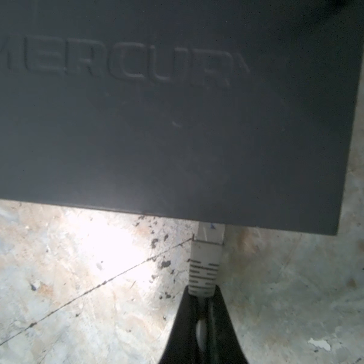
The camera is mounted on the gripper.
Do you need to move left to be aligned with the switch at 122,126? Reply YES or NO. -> YES.
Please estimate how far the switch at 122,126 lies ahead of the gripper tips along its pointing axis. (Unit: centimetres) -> 1.2
